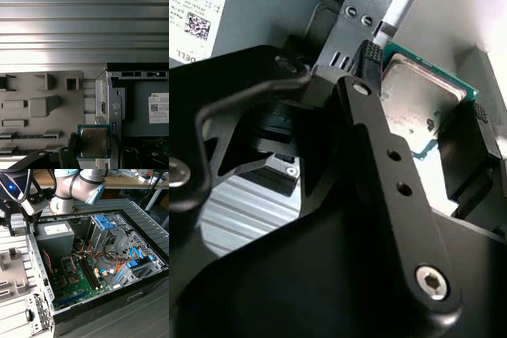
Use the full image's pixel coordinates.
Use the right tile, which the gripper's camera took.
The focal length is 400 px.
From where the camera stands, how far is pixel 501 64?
320 millimetres

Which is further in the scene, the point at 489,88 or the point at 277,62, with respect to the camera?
the point at 489,88

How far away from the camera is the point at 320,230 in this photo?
77 millimetres

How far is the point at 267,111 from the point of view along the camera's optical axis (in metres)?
0.11

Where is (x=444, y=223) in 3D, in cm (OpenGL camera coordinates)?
(2.5, -1.3, -9.1)

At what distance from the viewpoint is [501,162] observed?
4.79 inches

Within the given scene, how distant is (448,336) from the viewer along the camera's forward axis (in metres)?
0.07

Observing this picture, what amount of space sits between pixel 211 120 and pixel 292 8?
0.327 ft

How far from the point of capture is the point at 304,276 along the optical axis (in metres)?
0.07

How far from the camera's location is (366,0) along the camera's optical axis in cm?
14.7

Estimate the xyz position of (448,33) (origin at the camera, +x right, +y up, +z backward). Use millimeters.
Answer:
(90, 110, -312)

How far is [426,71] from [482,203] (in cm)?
5.2

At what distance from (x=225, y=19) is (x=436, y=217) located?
0.14 m

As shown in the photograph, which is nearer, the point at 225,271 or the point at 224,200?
the point at 225,271

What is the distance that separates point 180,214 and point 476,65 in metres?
0.28

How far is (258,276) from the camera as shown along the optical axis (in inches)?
2.54

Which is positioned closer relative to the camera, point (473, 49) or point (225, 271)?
point (225, 271)
